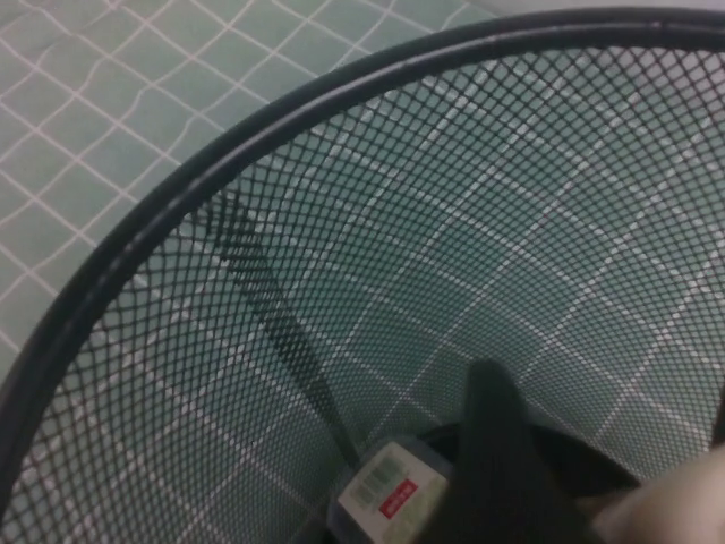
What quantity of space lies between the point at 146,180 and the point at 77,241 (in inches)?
2.55

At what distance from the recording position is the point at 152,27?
583mm

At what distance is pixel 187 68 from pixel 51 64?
0.120 meters

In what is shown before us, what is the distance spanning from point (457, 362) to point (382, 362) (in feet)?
0.151

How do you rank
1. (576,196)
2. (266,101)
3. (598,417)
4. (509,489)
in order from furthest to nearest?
(266,101)
(576,196)
(598,417)
(509,489)

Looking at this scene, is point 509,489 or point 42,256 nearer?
point 509,489

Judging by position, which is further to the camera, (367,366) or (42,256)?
(42,256)

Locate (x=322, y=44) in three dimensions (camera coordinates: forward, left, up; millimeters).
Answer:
(552, 30, 193)

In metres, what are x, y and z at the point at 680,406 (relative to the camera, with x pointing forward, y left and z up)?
(0.396, -0.183, -0.068)

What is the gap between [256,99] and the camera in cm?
53.0

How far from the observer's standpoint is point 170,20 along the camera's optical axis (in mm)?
585

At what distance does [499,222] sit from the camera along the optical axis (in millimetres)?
458

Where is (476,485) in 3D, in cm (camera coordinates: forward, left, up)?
(8.2, -1.4, -2.4)

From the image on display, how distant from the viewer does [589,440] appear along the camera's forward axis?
391 millimetres

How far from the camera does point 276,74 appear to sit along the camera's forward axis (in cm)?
54.0

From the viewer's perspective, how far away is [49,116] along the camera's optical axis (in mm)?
546

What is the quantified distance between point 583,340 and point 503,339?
48 millimetres

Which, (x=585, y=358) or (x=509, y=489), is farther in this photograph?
(x=585, y=358)

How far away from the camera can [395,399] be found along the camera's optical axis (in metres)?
0.417

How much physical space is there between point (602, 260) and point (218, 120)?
295 mm

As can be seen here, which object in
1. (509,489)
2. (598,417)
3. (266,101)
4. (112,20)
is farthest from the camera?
(112,20)

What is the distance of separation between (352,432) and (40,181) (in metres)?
0.303

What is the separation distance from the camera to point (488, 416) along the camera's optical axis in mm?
98
